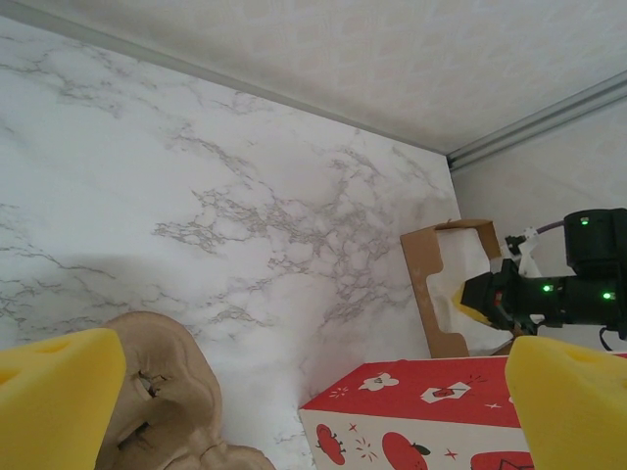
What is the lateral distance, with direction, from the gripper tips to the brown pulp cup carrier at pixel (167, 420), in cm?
Left by 10.4 centimetres.
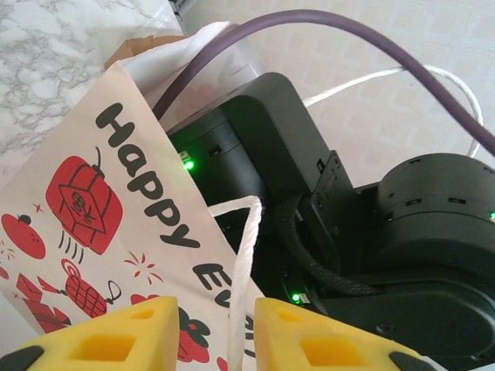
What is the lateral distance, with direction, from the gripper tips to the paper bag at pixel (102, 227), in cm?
Left by 5.9 centimetres.
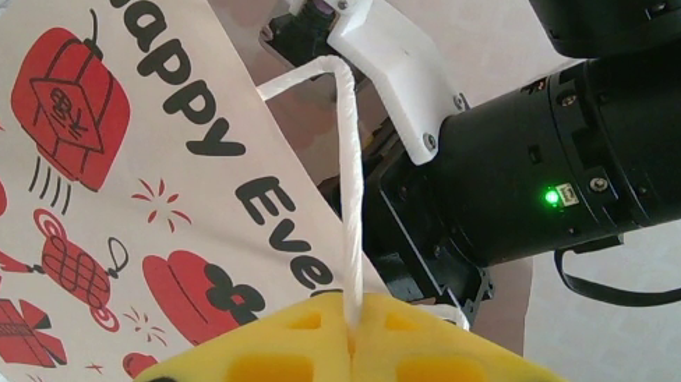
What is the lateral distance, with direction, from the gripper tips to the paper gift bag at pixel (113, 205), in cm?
Left by 8.7 centimetres.
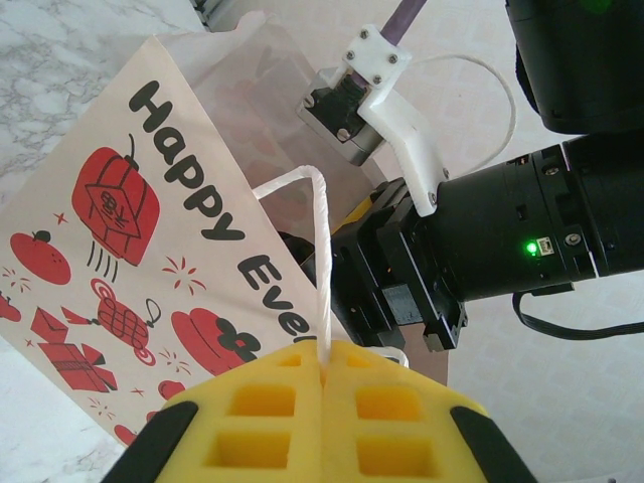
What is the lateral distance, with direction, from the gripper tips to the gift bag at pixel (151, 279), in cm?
Left by 8.8 centimetres.
